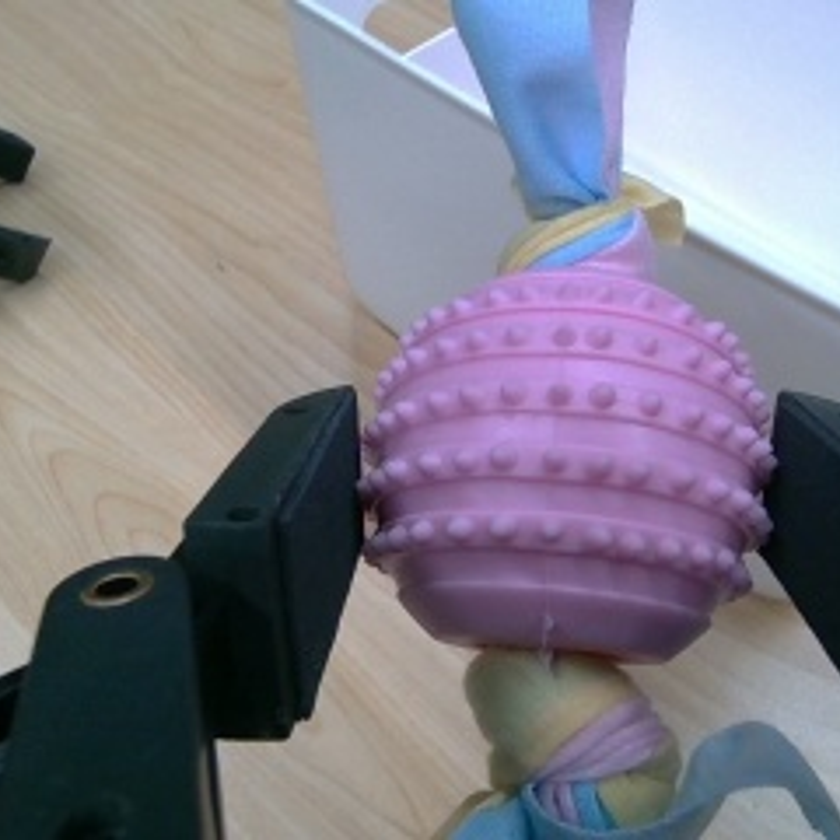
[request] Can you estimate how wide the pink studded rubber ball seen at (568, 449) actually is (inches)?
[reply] 2.0
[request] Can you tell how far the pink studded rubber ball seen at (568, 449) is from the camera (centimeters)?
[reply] 8.0
